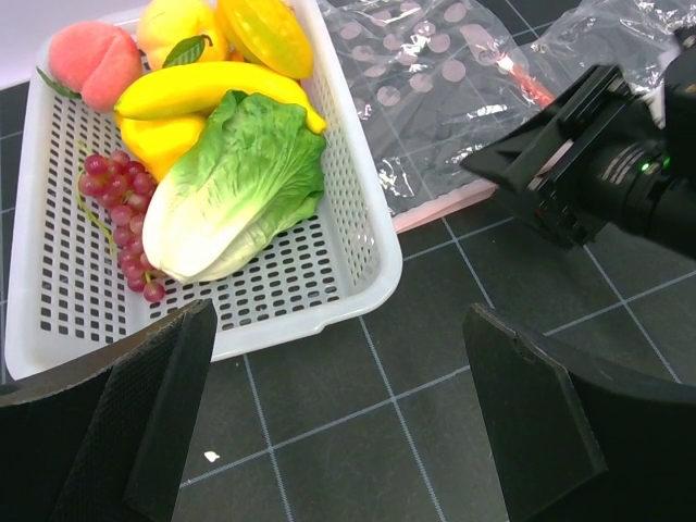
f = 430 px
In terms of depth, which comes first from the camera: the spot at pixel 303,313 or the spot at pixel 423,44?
the spot at pixel 303,313
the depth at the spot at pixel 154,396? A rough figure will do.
approx. 10 cm
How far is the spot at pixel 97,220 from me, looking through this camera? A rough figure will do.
approx. 36 cm
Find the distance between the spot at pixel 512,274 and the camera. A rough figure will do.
approx. 38 cm
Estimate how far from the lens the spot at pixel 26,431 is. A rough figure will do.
approx. 6 cm
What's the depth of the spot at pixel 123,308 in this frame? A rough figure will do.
approx. 37 cm
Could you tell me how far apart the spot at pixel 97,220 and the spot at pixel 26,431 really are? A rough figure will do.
approx. 35 cm
